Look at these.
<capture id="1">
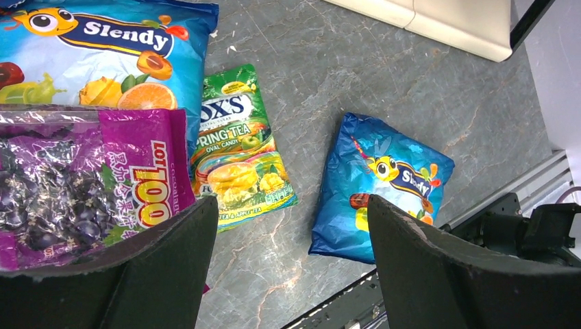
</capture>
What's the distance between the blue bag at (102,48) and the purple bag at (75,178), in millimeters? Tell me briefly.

That's roughly 122mm.

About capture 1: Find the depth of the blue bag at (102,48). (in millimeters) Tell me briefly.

About 241mm from the camera.

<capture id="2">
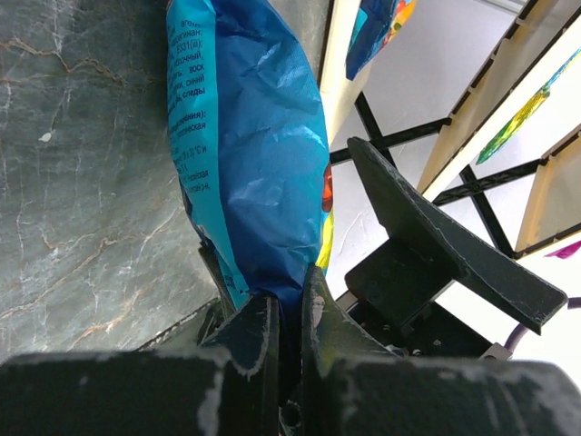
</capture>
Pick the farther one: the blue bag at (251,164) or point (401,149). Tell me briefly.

The more distant is point (401,149).

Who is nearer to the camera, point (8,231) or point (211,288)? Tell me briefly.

The nearer one is point (8,231).

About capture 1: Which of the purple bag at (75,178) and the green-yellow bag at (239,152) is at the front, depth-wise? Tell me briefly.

Going with the purple bag.

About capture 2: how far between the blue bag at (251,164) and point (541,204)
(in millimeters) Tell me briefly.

Just about 715mm.

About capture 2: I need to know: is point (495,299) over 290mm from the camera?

No.

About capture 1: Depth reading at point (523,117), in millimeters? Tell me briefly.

The depth is 571mm.

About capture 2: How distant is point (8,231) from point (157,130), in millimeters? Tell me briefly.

My estimate is 90mm.

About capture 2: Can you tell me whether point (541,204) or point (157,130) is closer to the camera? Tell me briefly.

Point (157,130) sits closer.

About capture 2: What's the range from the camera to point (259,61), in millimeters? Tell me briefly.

That's 136mm.

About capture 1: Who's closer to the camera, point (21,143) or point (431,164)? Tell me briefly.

That's point (21,143).

